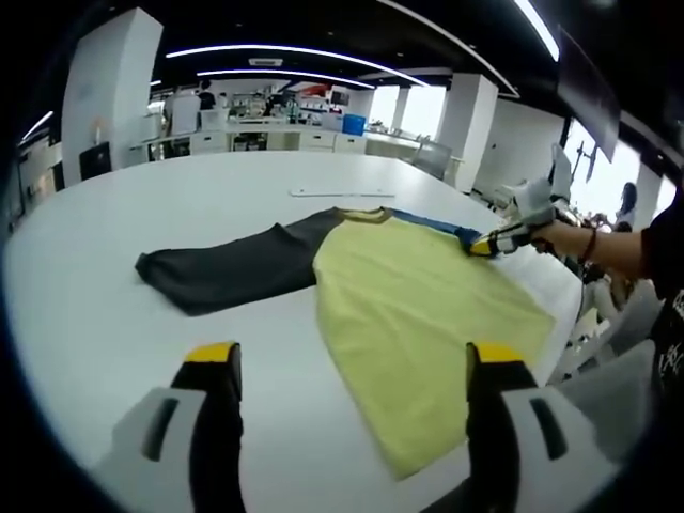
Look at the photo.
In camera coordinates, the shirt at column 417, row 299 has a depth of 0.3 meters.
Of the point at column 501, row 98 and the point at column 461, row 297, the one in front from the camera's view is the point at column 461, row 297.
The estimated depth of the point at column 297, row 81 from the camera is 5.2 meters.
